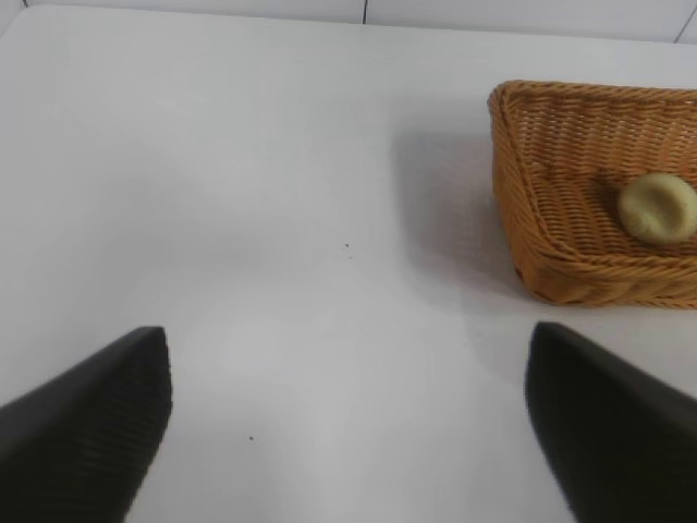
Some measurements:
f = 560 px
**I'd like the distance from the camera to the basket located at <545, 245>. Answer in inches. Reply in plain English.**
As far as I can tell, the basket located at <545, 245> is 14 inches from the camera.

**Say whether the point at <412, 130> is located less than 9 inches from the camera that shot this. (Y/N)**
N

**What is the distance between the camera and the point at <122, 486> (inches)? Reply in plain English.**
The z-distance from the camera to the point at <122, 486> is 4 inches.

**camera to the point at <107, 168> distance pls
Answer in inches. Reply in plain English.**
From the viewpoint of this photo, the point at <107, 168> is 19 inches away.

**Give the 3D distance separating the point at <512, 391> and the basket located at <545, 245>. Answer in inches. Reply in plain English.**
The straight-line distance between the point at <512, 391> and the basket located at <545, 245> is 4 inches.

**i need the depth for the point at <590, 215>
Answer in inches. Reply in plain English.**
The distance from the camera to the point at <590, 215> is 19 inches.

